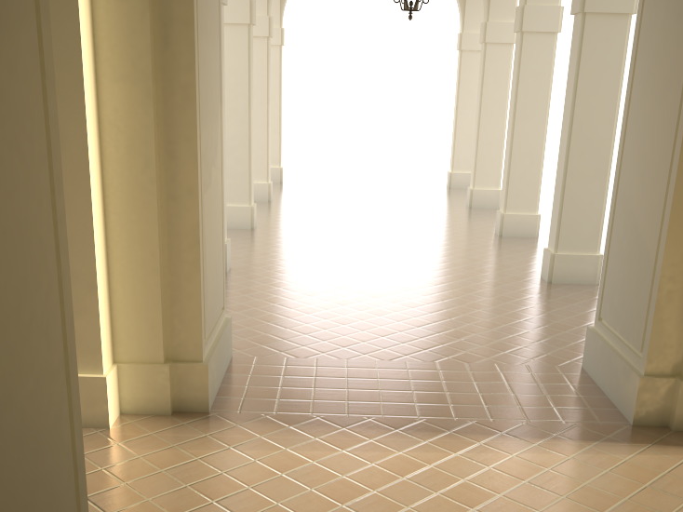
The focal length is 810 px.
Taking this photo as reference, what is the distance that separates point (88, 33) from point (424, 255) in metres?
8.36

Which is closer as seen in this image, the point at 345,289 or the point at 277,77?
the point at 345,289

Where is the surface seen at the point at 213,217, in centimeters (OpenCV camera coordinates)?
(-110, -32, 709)

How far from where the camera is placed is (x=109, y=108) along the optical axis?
6.11 m

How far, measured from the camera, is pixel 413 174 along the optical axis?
2647 centimetres

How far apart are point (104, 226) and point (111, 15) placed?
4.89 feet

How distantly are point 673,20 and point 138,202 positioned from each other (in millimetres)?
4330

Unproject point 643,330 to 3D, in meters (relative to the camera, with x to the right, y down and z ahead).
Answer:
(2.48, 0.62, 6.70)

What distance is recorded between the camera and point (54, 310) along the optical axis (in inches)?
121

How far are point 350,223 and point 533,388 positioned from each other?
9.36 m

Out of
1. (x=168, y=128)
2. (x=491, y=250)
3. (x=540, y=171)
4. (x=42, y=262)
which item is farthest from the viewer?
(x=540, y=171)

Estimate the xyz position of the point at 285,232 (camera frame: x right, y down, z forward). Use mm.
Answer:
(-1045, -423, 15286)

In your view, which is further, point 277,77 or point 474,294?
point 277,77

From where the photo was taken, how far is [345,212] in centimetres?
1795

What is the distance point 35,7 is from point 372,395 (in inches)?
191

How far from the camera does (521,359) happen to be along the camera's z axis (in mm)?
8264

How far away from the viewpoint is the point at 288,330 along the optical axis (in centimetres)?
905

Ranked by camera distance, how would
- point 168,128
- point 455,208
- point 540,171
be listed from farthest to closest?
point 455,208
point 540,171
point 168,128

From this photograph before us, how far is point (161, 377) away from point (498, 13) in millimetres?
14348

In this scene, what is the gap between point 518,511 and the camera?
5.15 m

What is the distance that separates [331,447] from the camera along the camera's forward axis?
6029mm

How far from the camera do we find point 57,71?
577 cm

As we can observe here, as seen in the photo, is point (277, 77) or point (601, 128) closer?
point (601, 128)
